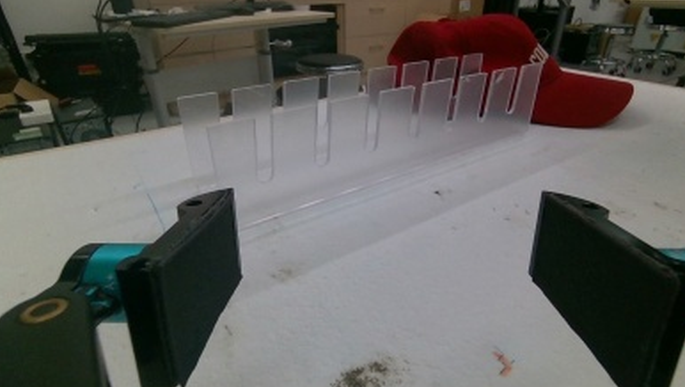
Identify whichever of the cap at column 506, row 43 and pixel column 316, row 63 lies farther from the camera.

Pixel column 316, row 63.

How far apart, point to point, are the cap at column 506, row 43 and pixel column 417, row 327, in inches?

14.3 in.

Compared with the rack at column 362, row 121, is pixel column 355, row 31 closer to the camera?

No.

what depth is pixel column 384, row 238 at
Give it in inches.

9.0 in.

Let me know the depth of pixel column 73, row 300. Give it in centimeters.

6.3 cm.

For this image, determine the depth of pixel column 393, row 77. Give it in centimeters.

32.6 cm.

